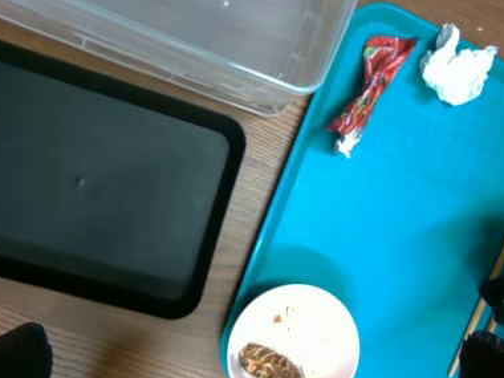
Operator: Suppose the image is mirrored across its vertical midline. Is the white tissue seen at column 455, row 73 then right or left of centre? Answer in JSON.
Robot: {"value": "left"}
Operator: If the goal is to get the white tissue seen at column 455, row 73 farther from the photo's vertical midline, should I tap its left or right side? Answer in JSON.
Robot: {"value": "left"}
